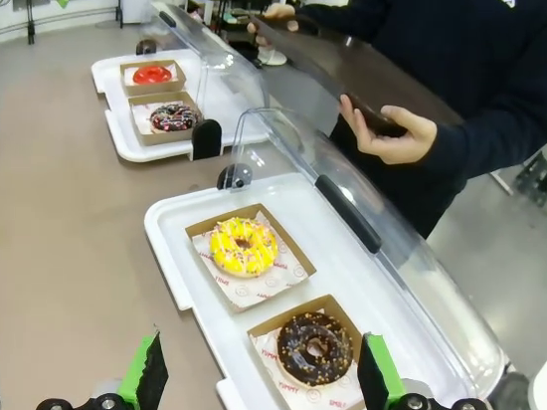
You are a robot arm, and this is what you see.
Suppose the robot wants the brown paper box at [132, 91] dead centre in its view. Should it rotate the camera left or right?
A) right B) left
-> B
From the point of view of a person staring straight into this camera, is the brown paper box at [132, 91] toward their left or right?
A) right B) left
-> A
